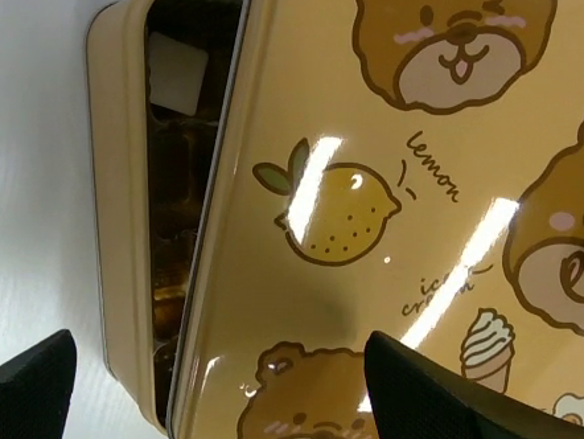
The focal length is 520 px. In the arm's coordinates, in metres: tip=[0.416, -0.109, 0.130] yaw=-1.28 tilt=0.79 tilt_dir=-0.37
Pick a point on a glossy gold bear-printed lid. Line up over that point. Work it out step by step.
Glossy gold bear-printed lid: at (434, 181)
Going straight down, the gripper lands at: (219, 348)
Gap right in the picture ≈ 0.055 m
Gap up in the picture ≈ 0.047 m
Picture right, in the arm's axes = (cos(yaw), sin(yaw)) = (cos(-1.28), sin(-1.28)) = (0.287, -0.958)
Picture up, in the arm's axes = (-sin(yaw), cos(yaw)) = (0.958, 0.287)
Move = gap right · picture right + gap up · picture up = 0.055 · (0.287, -0.958) + 0.047 · (0.958, 0.287) = (0.061, -0.039) m
New position = tip + move = (0.416, -0.109) + (0.061, -0.039) = (0.477, -0.148) m
Length of the move = √(0.061² + (-0.039)²) = 0.072 m
Lined up already (within 0.02 m)? 0.072 ≥ 0.02, so no
